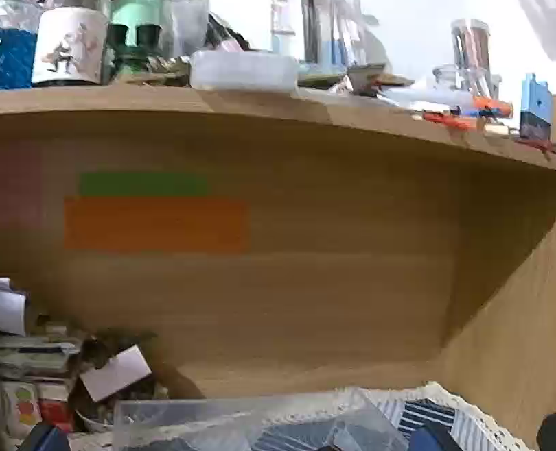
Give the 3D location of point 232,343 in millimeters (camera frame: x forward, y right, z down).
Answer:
(502, -56, 145)

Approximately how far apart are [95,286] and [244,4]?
0.381 m

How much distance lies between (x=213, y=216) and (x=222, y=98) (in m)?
0.239

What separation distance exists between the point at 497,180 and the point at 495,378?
25.7 centimetres

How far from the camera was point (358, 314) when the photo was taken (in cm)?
54.8

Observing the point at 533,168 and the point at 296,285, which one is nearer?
the point at 533,168

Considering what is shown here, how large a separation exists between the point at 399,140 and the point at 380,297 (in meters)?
0.279

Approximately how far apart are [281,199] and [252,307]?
5.32 inches

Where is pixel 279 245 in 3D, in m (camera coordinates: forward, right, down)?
(0.504, 0.002, 0.023)

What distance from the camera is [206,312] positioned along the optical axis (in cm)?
48.7

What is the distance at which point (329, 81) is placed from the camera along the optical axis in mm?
299

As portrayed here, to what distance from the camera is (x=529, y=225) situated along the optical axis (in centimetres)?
44.9

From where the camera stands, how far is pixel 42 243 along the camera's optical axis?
1.375ft

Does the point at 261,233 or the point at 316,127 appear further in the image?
the point at 261,233

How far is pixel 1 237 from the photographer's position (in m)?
0.401

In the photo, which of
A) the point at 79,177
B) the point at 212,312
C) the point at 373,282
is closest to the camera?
the point at 79,177

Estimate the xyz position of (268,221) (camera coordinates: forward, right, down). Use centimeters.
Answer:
(49.6, -1.1, -0.5)

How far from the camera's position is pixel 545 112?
0.407 m

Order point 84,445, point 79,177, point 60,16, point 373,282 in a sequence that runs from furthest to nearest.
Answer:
point 373,282
point 79,177
point 84,445
point 60,16

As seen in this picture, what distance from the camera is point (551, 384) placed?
0.384 metres

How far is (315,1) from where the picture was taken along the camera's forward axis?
1.423 feet

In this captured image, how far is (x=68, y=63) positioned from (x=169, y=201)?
0.232 meters
